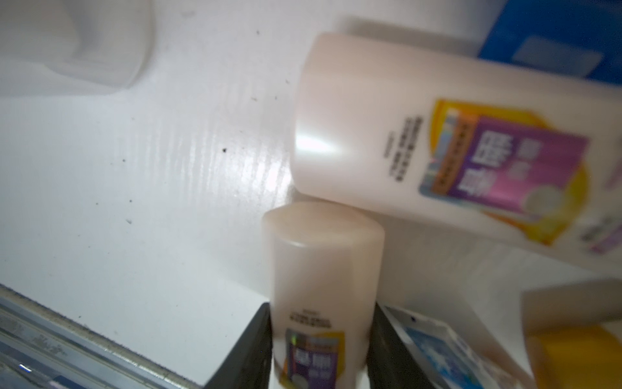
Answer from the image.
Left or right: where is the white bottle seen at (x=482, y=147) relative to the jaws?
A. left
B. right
B
